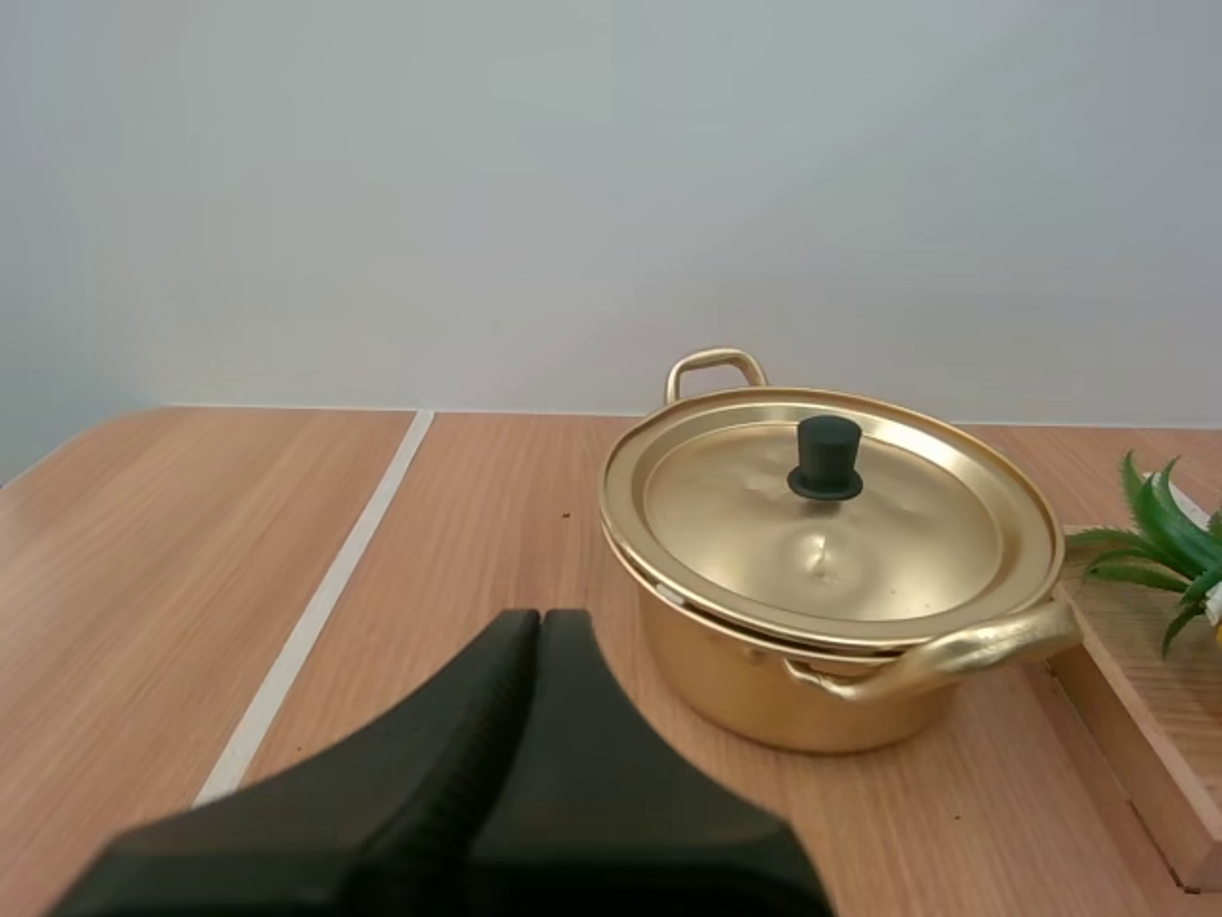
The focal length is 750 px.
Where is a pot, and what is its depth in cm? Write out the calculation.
Pixel: (833, 553)
Endpoints: (599, 493), (1053, 653)
Apparent size = √((1053 - 599)² + (653 - 493)²) = 481 px
True size ≈ 15.7 cm
Distance from the camera = focal length · true size / apparent size = 750 · 15.7 / 481 = 24.5 cm
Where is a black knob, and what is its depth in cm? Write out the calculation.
Pixel: (825, 476)
Endpoints: (825, 415), (825, 499)
Apparent size = 499 - 415 = 84 px
True size ≈ 3.1 cm
Distance from the camera = focal length · true size / apparent size = 750 · 3.1 / 84 = 27.7 cm
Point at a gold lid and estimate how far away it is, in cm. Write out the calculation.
Pixel: (948, 543)
Endpoints: (617, 447), (1044, 594)
Apparent size = √((1044 - 617)² + (594 - 447)²) = 452 px
True size ≈ 16.4 cm
Distance from the camera = focal length · true size / apparent size = 750 · 16.4 / 452 = 27.2 cm
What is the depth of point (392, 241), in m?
0.450
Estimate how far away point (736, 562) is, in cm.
25.5
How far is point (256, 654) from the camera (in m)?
0.314
